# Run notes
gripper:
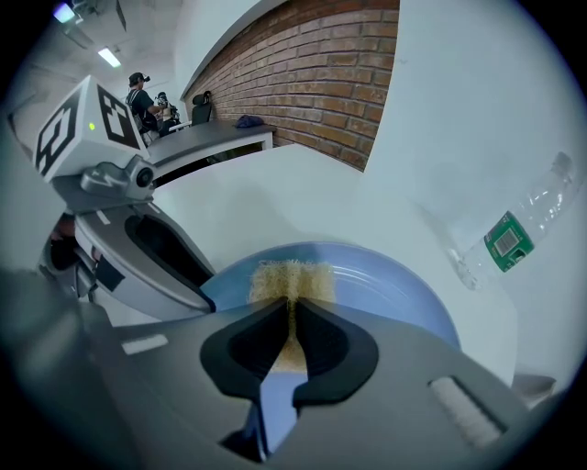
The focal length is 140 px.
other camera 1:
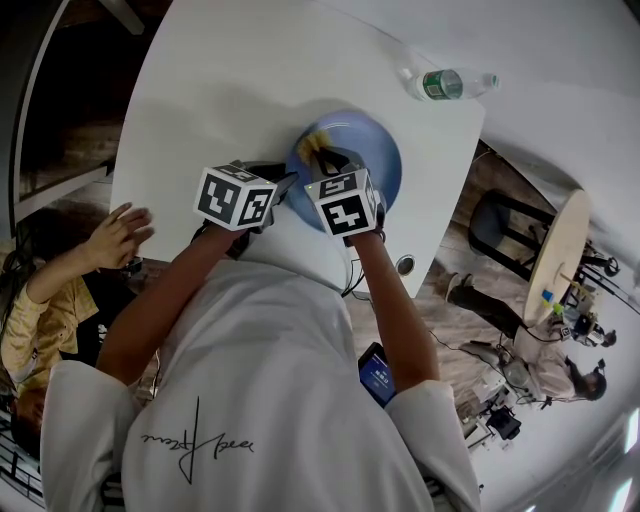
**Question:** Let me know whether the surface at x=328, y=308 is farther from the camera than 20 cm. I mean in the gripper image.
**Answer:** No

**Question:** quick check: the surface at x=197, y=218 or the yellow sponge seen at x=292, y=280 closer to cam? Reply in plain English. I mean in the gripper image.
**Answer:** The yellow sponge seen at x=292, y=280 is closer to the camera.

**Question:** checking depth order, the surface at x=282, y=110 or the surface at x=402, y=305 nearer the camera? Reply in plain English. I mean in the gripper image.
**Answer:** The surface at x=402, y=305, I think.

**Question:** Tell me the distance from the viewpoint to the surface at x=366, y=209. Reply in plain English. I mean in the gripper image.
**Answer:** I'd say 22.0 cm.

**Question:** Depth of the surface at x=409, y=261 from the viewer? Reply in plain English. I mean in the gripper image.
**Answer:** About 15.6 cm from the camera.

